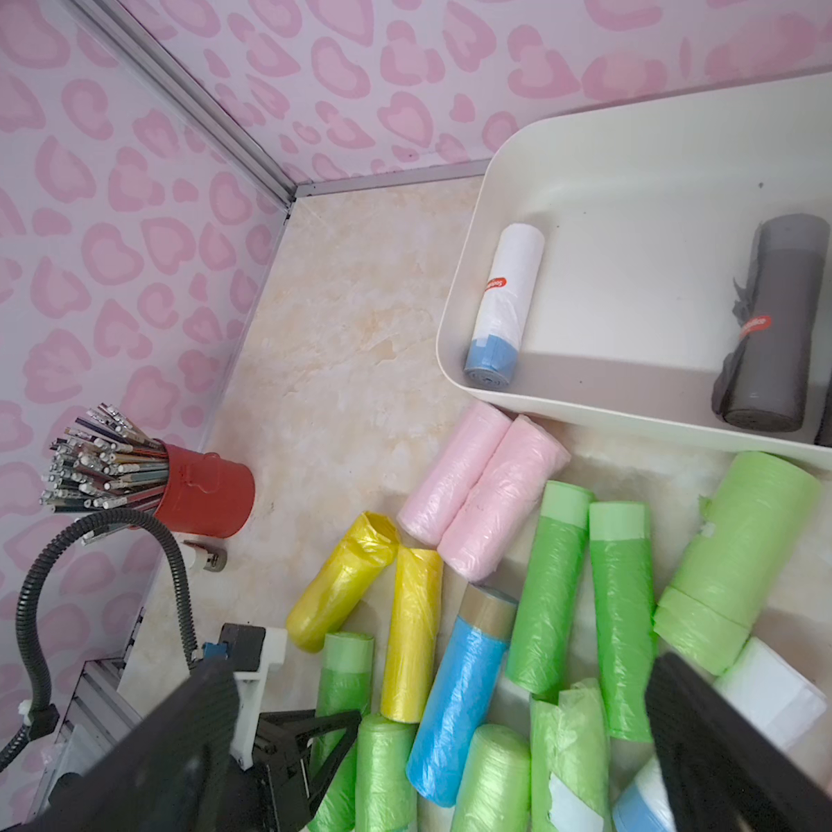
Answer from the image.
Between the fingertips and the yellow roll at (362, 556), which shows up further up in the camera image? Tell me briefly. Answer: In the camera image, the yellow roll at (362, 556) appears further up.
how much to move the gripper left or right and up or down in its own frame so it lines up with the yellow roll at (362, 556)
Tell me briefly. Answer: Move 68 millimetres to the left and 214 millimetres down.
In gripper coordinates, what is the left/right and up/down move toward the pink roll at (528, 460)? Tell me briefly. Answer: Shift 77 millimetres to the right and 113 millimetres down.
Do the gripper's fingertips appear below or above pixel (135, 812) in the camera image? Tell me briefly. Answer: The gripper's fingertips appear above pixel (135, 812) in the camera image.
